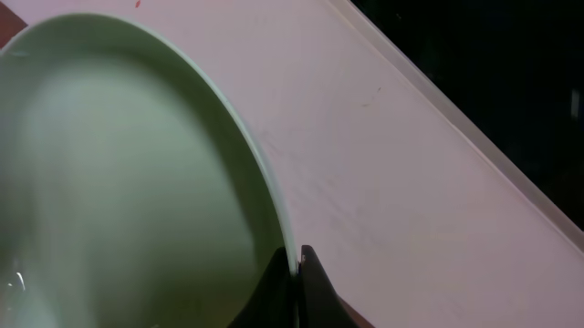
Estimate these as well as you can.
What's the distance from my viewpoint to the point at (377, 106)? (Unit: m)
Looks like 0.442 m.
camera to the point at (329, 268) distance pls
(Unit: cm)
It's roughly 55.2 cm from the lens.
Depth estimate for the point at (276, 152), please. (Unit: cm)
About 48.9 cm.
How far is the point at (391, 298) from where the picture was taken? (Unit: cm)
55.0 cm.
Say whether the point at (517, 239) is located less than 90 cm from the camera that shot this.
yes
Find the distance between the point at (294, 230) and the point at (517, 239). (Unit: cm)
Around 36.2 cm, point to point.
